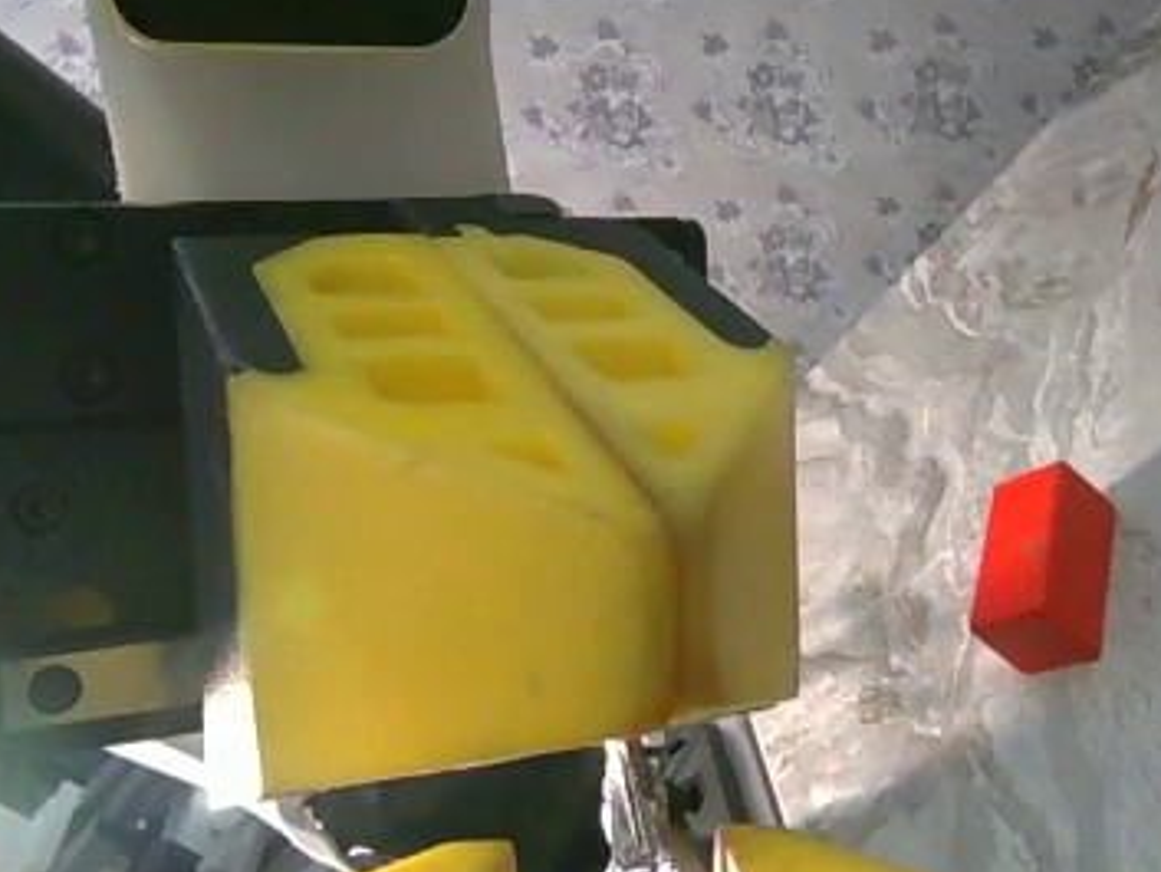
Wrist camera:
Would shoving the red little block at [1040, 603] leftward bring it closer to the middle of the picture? yes
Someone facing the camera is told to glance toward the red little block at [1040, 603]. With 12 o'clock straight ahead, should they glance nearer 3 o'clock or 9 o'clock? 9 o'clock
